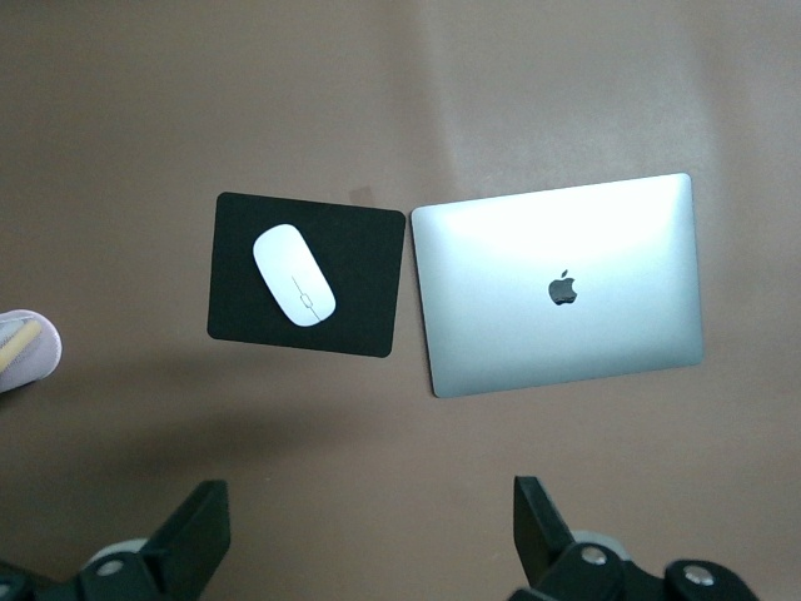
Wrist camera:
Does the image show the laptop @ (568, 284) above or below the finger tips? In the image, the laptop @ (568, 284) is above the finger tips.
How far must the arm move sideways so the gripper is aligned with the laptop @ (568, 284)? Seen from the wrist camera, the laptop @ (568, 284) is offset from the fingertips by 0.188 meters to the right.
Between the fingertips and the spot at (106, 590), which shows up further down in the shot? In the shot, the spot at (106, 590) appears further down.
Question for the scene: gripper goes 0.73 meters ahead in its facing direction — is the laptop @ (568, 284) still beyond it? No
